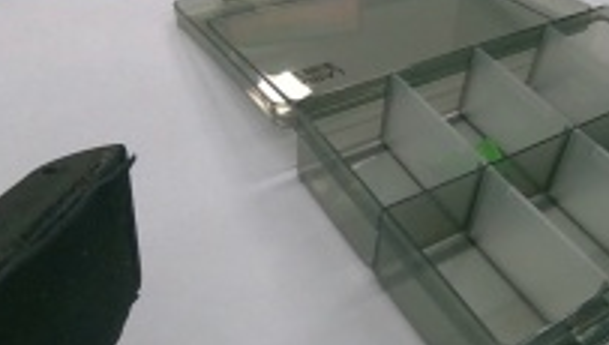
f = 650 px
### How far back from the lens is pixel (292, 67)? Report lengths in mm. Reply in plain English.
It's about 332 millimeters away.

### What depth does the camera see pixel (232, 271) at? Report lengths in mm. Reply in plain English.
Roughly 255 millimeters from the viewpoint.

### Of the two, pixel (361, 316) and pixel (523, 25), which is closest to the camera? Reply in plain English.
It's pixel (361, 316).

